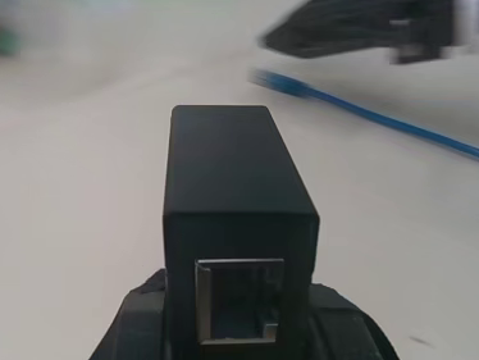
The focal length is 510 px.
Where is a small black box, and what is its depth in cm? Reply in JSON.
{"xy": [240, 210], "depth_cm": 6.6}
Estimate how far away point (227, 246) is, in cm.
6.7
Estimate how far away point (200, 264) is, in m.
0.068
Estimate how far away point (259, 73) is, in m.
0.353
